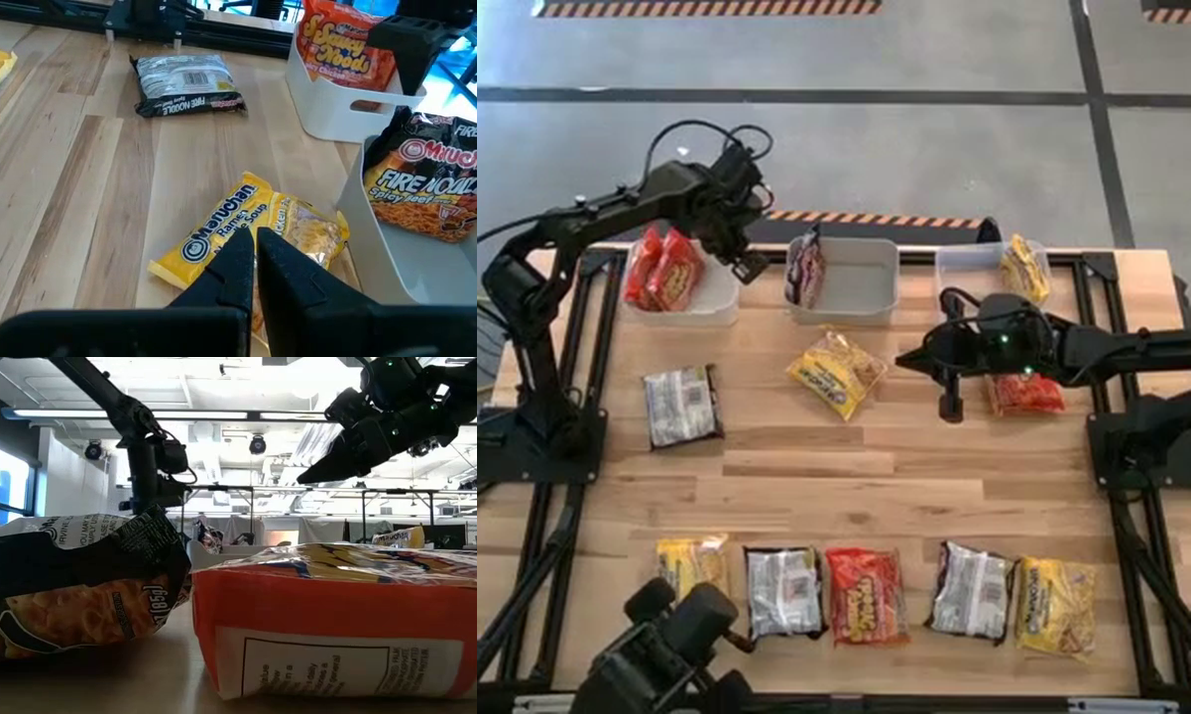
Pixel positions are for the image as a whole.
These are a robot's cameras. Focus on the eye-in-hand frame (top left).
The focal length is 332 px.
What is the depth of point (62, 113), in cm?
38.6
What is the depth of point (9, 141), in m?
0.34
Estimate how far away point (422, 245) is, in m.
0.33
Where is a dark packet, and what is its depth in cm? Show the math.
Pixel: (444, 184)
Edge pixels: (428, 235), (468, 120)
Size in pixels = √((468 - 428)² + (235 - 120)²) = 122 px
Real size ≈ 11.8 cm
Depth = focal length · real size / size in pixels = 332 · 11.8 / 122 = 32.1 cm
